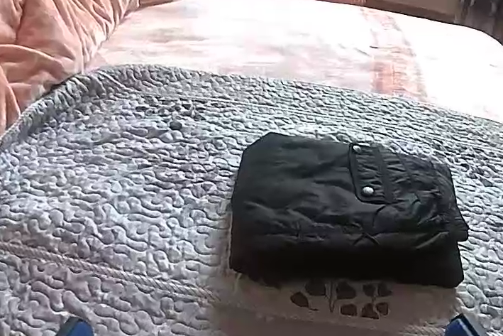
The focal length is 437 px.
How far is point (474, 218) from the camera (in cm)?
68.9
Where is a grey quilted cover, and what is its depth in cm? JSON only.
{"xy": [100, 205], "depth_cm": 63.9}
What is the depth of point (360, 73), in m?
1.117
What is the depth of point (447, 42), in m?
1.463
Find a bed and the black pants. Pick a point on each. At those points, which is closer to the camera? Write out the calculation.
Bed: pixel (269, 29), depth ≈ 133.8 cm
Black pants: pixel (345, 205), depth ≈ 54.4 cm
Depths: 54.4 < 133.8
Answer: black pants
